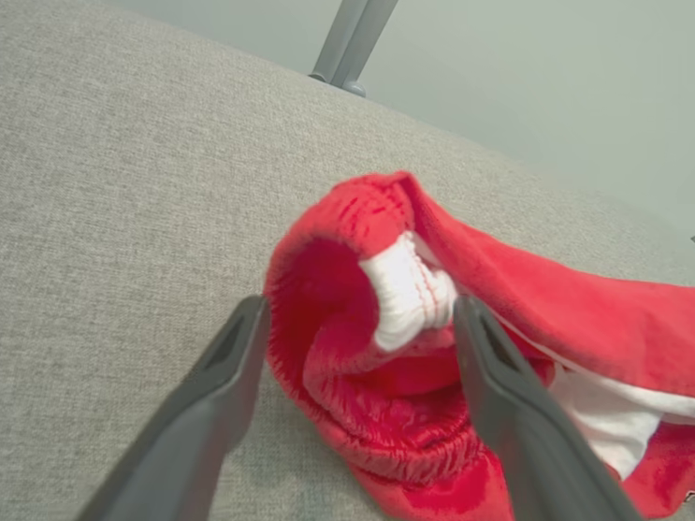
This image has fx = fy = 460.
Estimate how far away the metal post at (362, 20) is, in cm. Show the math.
Real span ≈ 6.4 cm
Edge pixels: (338, 11), (383, 29)
Span in the image = √((383 - 338)² + (29 - 11)²) = 48 px
Distance from the camera = focal length × real span / span in the image = 460 × 6.4 / 48 = 61.3 cm
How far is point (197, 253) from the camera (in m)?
0.174
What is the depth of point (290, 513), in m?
0.135
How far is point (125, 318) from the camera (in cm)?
14.6
